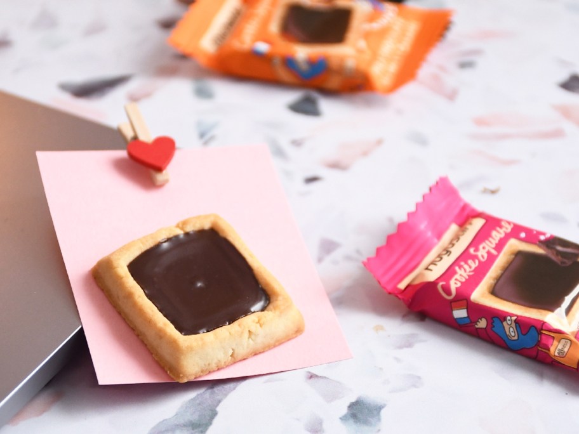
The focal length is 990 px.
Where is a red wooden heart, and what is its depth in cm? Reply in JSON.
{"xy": [152, 152], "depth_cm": 34.1}
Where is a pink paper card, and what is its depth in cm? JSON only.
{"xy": [143, 209], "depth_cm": 33.1}
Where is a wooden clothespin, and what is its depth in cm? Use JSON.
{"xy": [146, 145], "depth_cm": 34.3}
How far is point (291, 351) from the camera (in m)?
0.301
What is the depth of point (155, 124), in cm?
38.3
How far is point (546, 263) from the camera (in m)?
0.311
